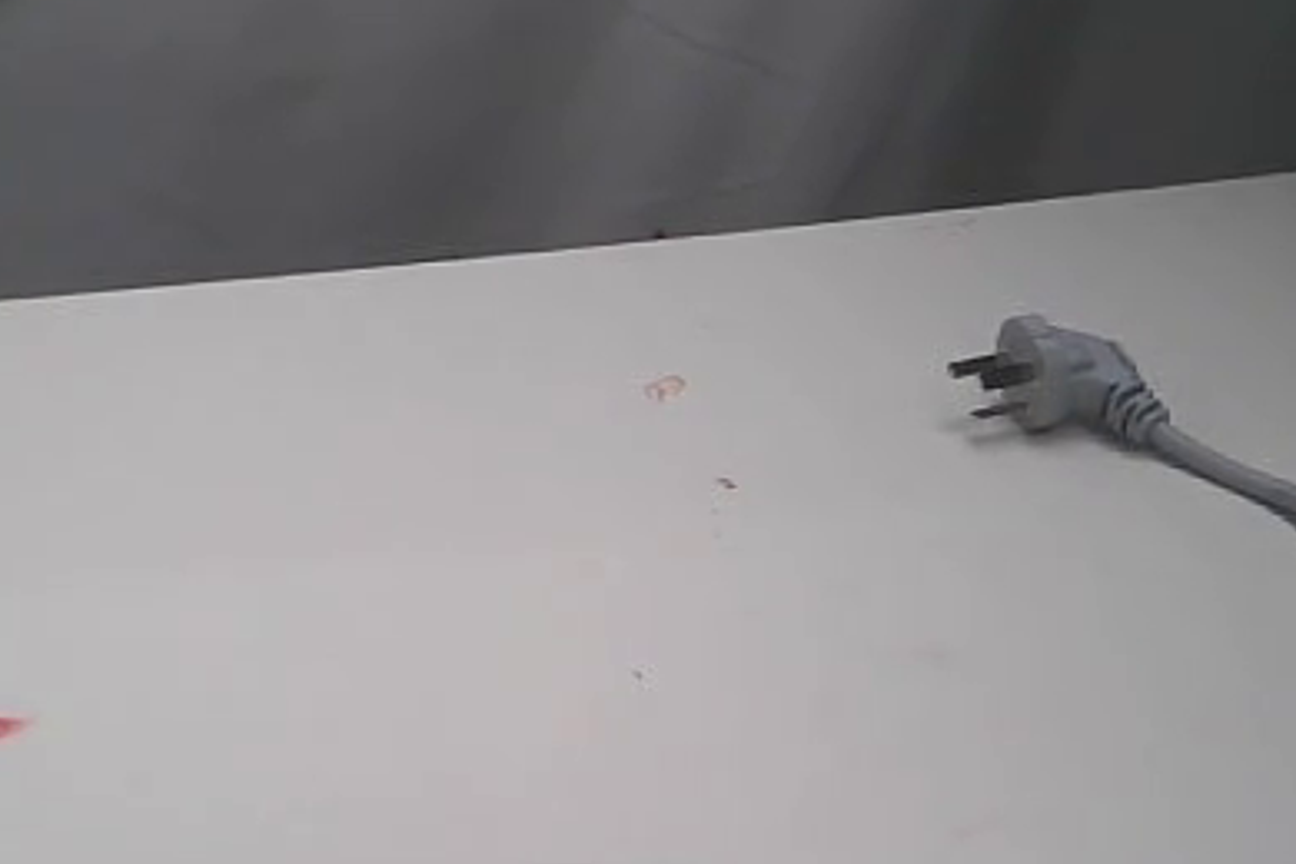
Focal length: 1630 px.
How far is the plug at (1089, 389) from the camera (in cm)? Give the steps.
Real size ≈ 5.9 cm
Opposite edges: (975, 358), (1164, 410)
Size in pixels = √((1164 − 975)² + (410 − 358)²) = 196 px
Distance = focal length × real size ÷ size in pixels = 1630 × 5.9 ÷ 196 = 49.1 cm
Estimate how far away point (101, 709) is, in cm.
43.8
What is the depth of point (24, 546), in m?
0.510
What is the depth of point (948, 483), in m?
0.498
